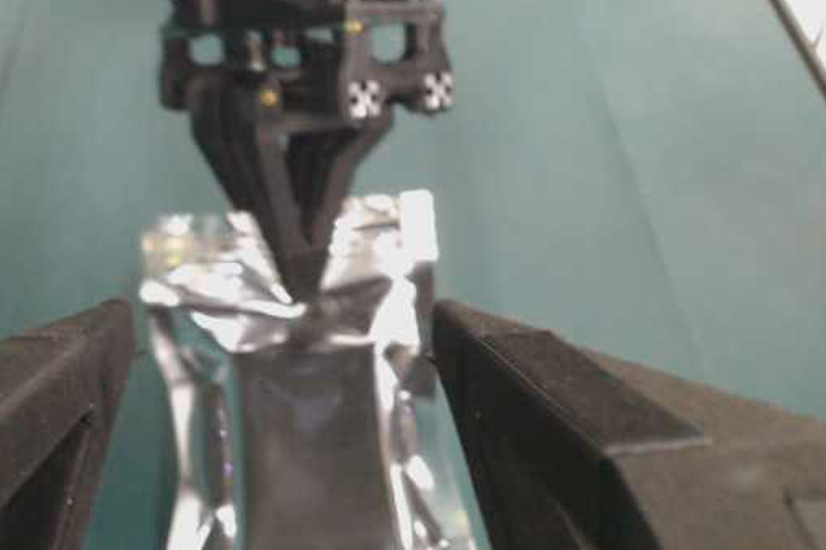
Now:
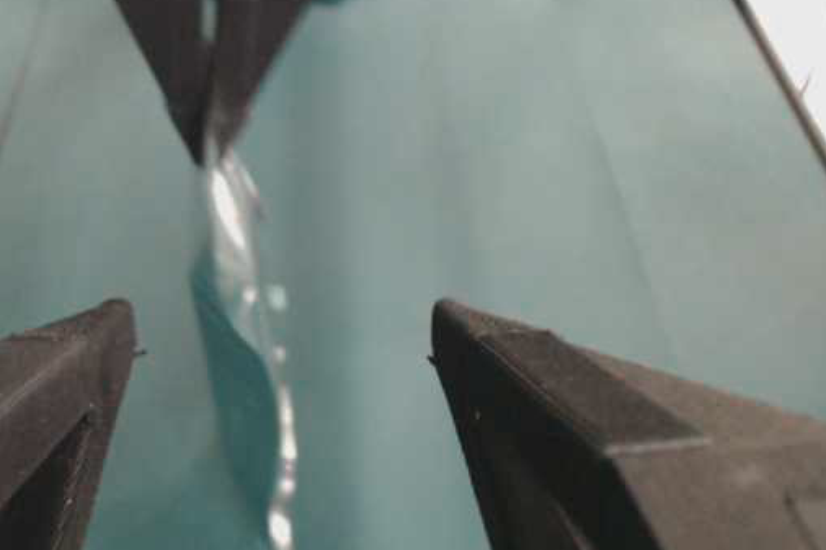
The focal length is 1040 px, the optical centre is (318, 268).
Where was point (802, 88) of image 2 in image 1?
[815, 42]
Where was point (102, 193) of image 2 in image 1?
[97, 177]
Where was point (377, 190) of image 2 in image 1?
[380, 165]
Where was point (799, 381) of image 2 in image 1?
[817, 351]
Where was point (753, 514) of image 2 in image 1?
on the gripper
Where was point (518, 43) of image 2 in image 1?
[521, 6]
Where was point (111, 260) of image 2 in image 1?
[108, 247]
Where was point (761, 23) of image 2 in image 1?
out of view
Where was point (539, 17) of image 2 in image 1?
out of view
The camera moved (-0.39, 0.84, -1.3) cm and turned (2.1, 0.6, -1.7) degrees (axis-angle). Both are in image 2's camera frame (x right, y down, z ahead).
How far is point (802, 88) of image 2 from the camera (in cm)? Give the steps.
Same point in image 1: (815, 42)
Lens distortion: small
Without the rotation = (815, 42) rotated by (-2.1, -0.6, 1.7) degrees = (804, 97)
Shift in y = 97 − 88 = 9 px, too small to triangulate
Depth ≈ 64.7 cm
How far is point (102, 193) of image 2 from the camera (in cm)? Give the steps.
Same point in image 1: (97, 177)
Lens distortion: small
Without the rotation = (97, 177) rotated by (-2.1, -0.6, 1.7) degrees = (88, 208)
Shift in y = 208 − 193 = 15 px
Pixels from centre = 208 − 268 = -60 px
Depth = (focal length × move down − pixels from centre × move ahead) ÷ shift = (1040 × 0.84 − (-60) × (-1.3)) ÷ 15 = (873.6 − 78) ÷ 15 = 795.6 ÷ 15 = 53.0 cm
